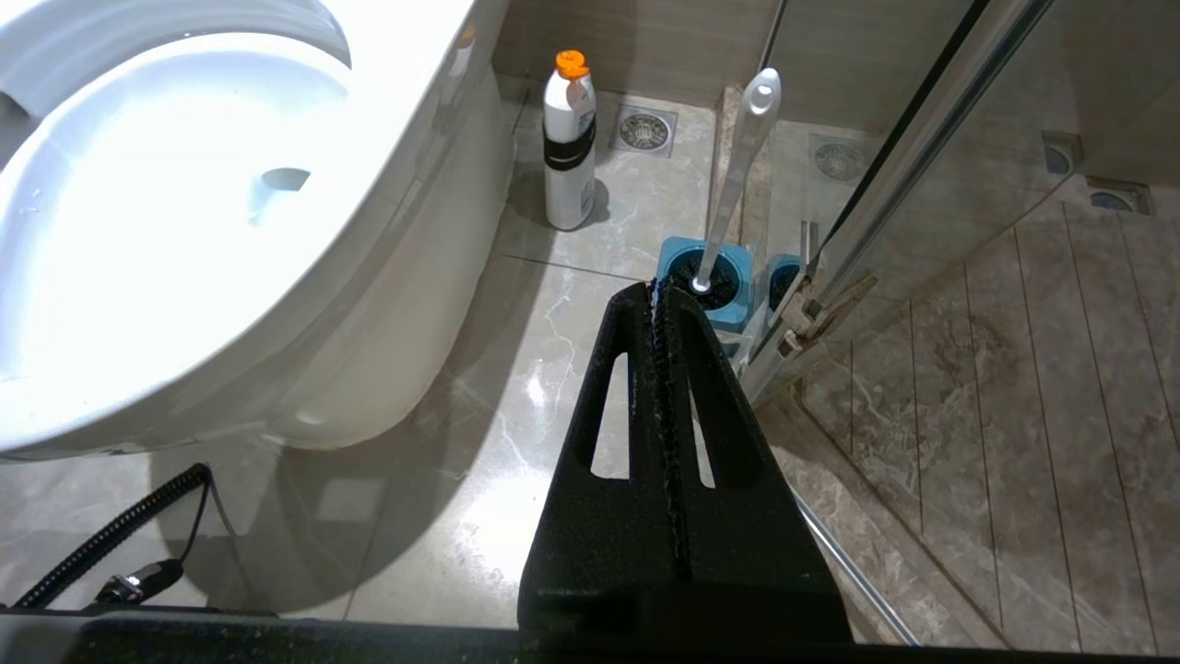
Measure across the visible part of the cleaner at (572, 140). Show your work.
Real span ≈ 6.1 cm
Endpoints: (544, 140), (594, 140)
Span in pixels = 594 − 544 = 50 px
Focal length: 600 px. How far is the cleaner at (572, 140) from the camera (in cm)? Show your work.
Distance = focal length × real span / span in pixels = 600 × 6.1 / 50 = 73.2 cm
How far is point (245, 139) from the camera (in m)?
0.591
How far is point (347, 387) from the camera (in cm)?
61.5
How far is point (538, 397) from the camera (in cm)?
73.9
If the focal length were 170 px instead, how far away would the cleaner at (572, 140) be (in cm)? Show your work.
Distance = focal length × real span / span in pixels = 170 × 6.1 / 50 = 20.7 cm
